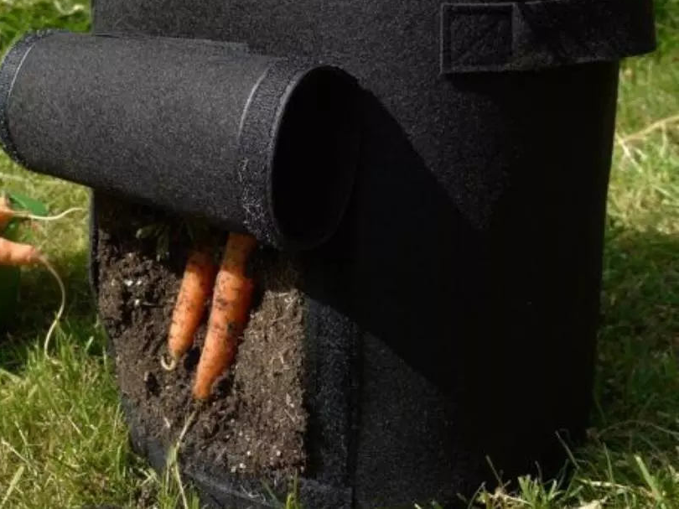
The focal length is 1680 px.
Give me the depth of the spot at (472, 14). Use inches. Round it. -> Approx. 34 inches
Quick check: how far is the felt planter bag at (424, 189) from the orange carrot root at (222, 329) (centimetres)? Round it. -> Approx. 15 centimetres
